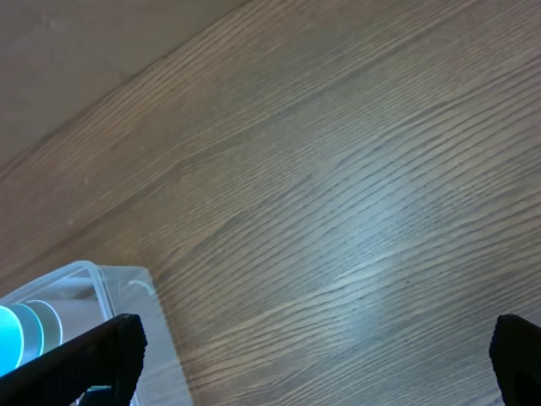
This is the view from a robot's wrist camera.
[INFO] hand-frame displacement to the blue cup: 0.310 m left, 0.205 m down, 0.198 m forward.
